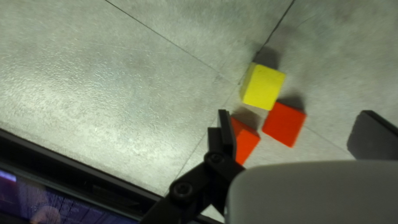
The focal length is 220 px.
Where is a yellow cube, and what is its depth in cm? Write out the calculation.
Position in the image: (265, 88)
Edge pixels: (254, 107), (268, 67)
Size in the image = √((268 - 254)² + (107 - 67)²) = 42 px
Physical size ≈ 4.0 cm
Distance from the camera = focal length × physical size / size in the image = 220 × 4.0 / 42 = 21.0 cm
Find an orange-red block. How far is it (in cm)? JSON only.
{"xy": [246, 140], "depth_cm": 23.4}
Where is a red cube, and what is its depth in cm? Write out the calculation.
Position in the image: (285, 124)
Edge pixels: (276, 139), (291, 107)
Size in the image = √((291 - 276)² + (139 - 107)²) = 35 px
Physical size ≈ 4.0 cm
Distance from the camera = focal length × physical size / size in the image = 220 × 4.0 / 35 = 25.1 cm
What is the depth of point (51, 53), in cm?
21.6
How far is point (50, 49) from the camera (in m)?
0.215
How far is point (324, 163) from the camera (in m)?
0.081
